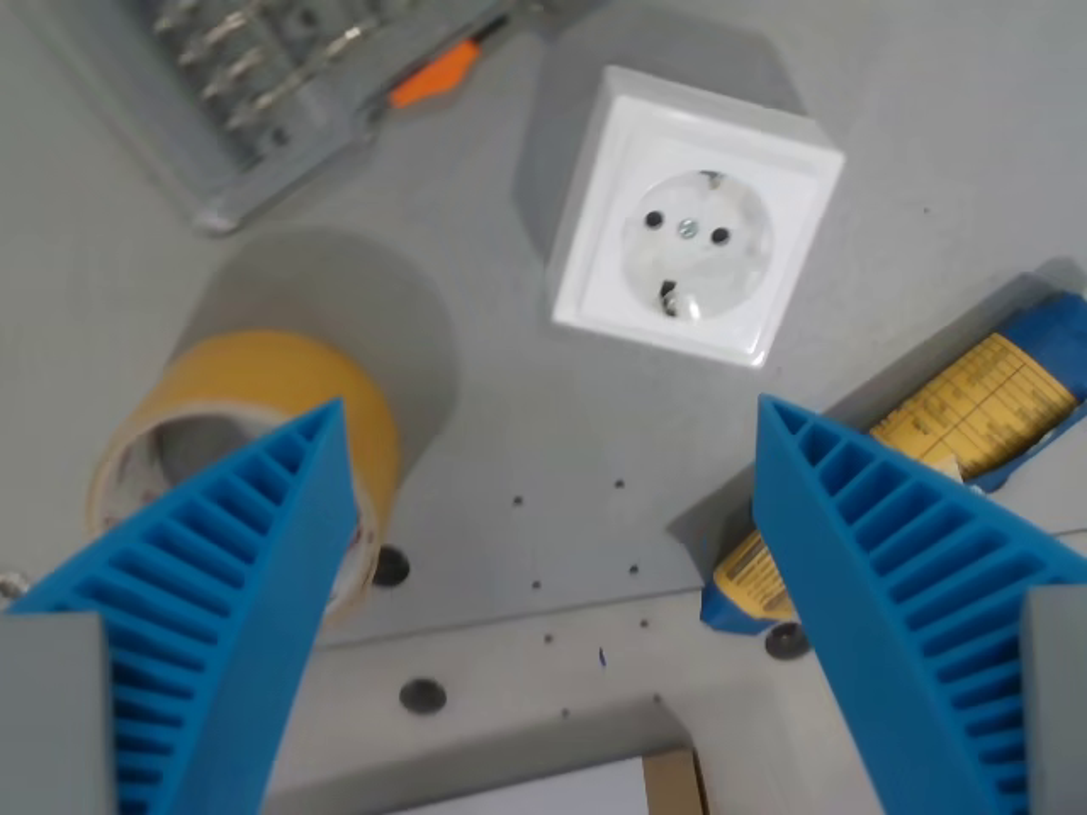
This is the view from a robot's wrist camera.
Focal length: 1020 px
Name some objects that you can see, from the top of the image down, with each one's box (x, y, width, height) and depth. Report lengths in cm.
gray tool case: [20, 0, 495, 234]; 28.5 cm
white power socket: [549, 68, 295, 299]; 28.0 cm
yellow tape roll: [87, 331, 312, 292]; 29.6 cm

